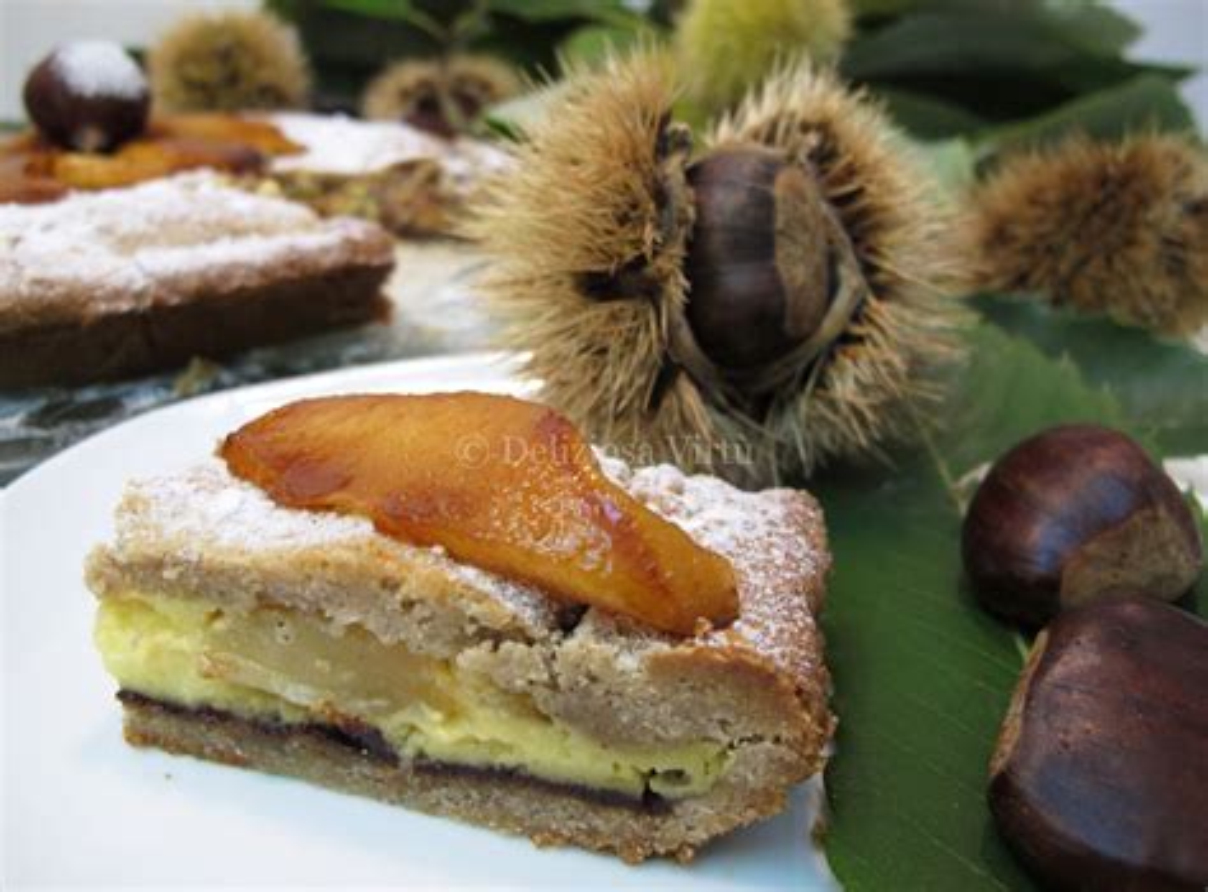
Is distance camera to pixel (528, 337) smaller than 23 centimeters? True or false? false
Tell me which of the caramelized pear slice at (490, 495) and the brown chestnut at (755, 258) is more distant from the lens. brown chestnut
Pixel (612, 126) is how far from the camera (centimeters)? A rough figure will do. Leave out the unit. 28
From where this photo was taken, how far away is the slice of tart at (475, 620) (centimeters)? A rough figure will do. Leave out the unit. 22
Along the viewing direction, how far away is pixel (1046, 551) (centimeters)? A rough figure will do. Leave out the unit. 25
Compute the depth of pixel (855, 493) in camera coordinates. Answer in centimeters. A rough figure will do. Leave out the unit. 30
